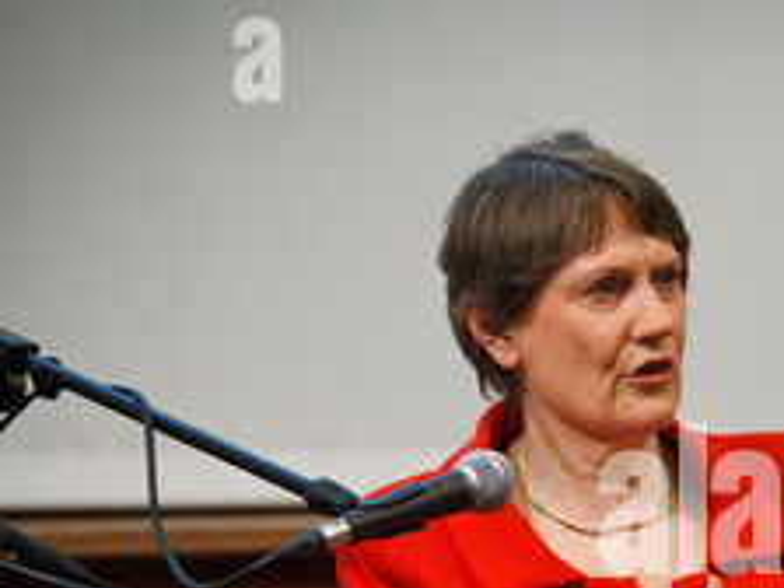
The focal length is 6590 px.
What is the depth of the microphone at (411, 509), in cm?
438.3
